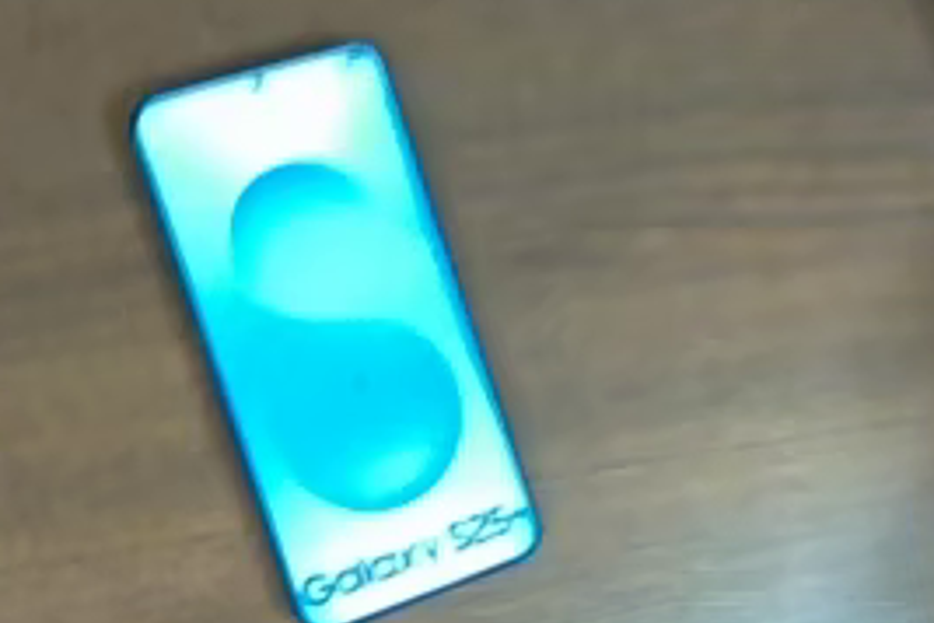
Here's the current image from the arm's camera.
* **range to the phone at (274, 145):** 32.2 cm
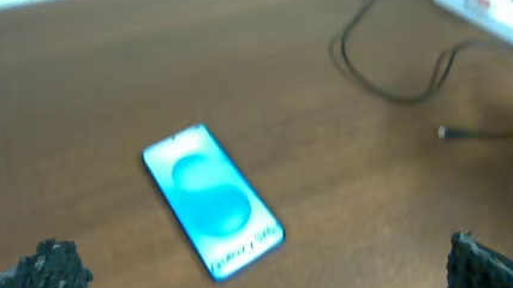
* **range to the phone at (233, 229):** 34.4 cm
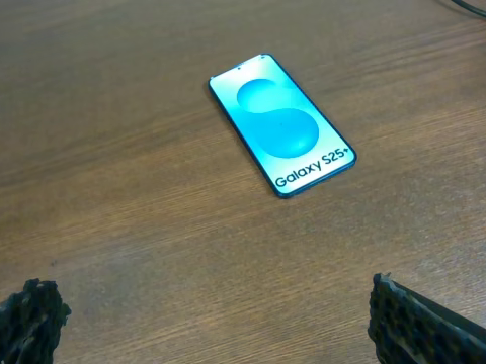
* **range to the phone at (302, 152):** 28.1 cm
